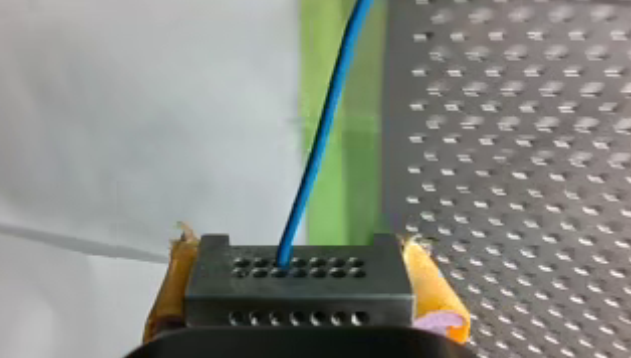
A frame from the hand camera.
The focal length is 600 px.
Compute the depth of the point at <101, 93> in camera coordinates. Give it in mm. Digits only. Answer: 412
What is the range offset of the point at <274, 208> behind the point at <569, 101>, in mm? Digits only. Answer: 68
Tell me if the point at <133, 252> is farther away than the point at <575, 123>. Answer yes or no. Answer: Yes.
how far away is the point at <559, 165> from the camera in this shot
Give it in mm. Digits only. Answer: 353
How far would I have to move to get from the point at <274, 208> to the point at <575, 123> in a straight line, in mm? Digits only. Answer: 190
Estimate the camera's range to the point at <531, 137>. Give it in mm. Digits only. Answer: 351
